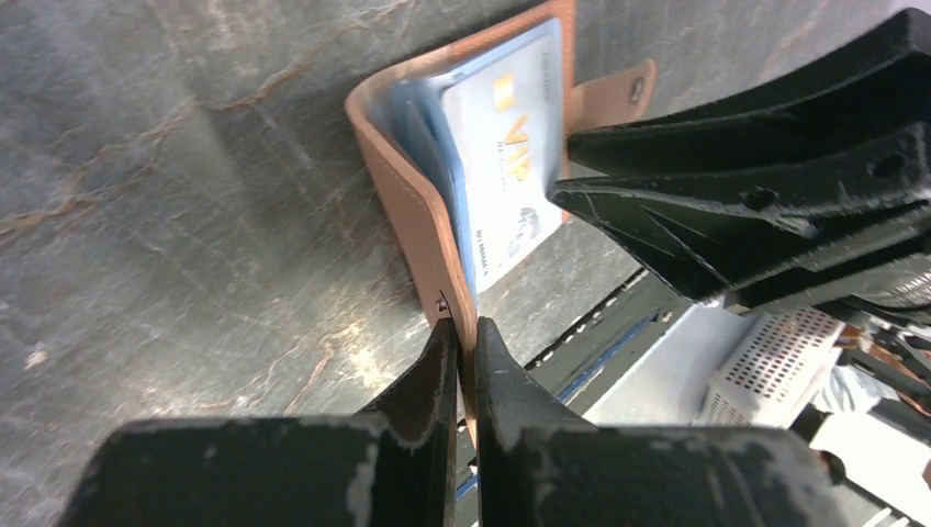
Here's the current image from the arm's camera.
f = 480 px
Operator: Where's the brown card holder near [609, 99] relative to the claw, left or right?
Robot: Right
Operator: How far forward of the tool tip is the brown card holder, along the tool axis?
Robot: 120 mm
